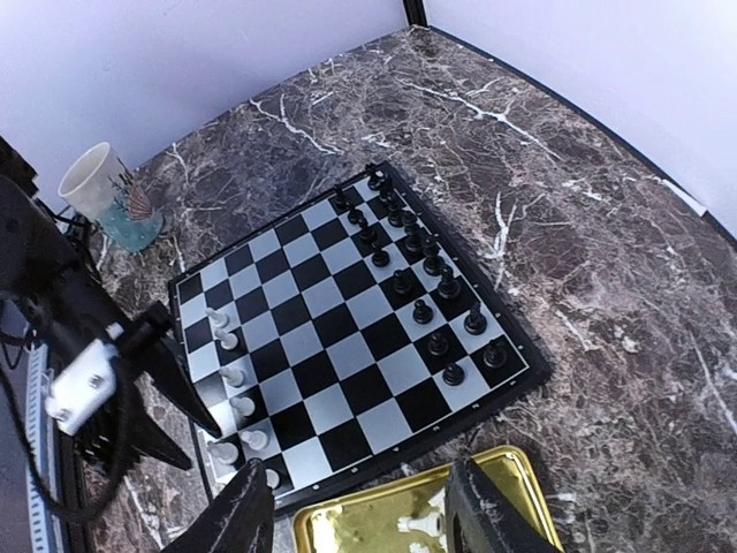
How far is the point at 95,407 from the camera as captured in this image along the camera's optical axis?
0.466 feet

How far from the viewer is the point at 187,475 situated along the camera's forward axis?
30.1 centimetres

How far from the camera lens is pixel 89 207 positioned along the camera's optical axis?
1.314 feet

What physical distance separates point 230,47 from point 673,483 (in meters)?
0.82

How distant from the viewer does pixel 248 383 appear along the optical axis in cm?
31.8

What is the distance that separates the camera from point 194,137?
623 millimetres

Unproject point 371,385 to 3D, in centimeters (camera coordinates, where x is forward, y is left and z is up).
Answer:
(28.9, -1.0, -8.1)

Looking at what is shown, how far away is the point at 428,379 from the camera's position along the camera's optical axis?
0.28 meters

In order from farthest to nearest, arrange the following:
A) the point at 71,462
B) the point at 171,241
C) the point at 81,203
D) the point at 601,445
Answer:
the point at 171,241, the point at 81,203, the point at 71,462, the point at 601,445

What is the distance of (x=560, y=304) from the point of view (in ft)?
0.97

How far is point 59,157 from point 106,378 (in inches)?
26.27

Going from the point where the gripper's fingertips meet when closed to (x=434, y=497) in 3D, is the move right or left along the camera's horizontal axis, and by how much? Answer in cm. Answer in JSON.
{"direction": "right", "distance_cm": 5.2}

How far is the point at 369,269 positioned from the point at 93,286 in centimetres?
22.3

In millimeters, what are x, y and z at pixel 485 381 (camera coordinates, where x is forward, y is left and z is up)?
(266, -91, -75)

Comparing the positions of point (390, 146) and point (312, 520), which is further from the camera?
point (390, 146)

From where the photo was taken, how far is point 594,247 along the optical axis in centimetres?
31.2

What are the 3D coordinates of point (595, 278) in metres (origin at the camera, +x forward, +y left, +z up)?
(0.297, -0.204, -0.001)

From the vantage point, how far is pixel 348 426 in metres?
0.28

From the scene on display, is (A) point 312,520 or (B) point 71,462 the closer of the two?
(A) point 312,520

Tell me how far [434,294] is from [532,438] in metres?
0.14

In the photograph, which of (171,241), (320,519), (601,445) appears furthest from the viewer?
(171,241)

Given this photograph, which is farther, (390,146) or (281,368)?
(390,146)

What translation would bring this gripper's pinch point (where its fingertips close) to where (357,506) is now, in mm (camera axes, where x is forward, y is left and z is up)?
(161, 1, -114)

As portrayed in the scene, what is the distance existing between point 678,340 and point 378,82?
1.692ft

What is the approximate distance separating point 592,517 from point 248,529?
0.25 meters

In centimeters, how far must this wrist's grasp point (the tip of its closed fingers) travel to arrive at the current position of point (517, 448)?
19.1

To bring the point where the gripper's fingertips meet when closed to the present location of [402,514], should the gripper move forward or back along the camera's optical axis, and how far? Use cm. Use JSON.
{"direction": "forward", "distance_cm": 15.0}
